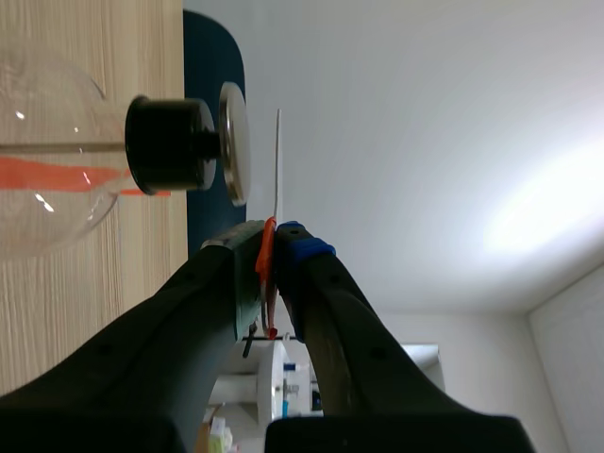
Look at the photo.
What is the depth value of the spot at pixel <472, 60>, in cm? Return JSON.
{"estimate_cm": 101.6}
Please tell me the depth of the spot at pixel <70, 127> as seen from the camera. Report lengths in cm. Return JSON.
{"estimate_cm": 12.9}
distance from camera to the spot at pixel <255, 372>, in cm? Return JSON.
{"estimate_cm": 228.8}
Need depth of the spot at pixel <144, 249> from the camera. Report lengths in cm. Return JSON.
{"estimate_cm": 40.1}
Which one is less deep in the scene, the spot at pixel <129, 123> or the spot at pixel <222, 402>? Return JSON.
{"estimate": "spot at pixel <129, 123>"}
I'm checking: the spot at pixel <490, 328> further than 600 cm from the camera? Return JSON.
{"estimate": false}
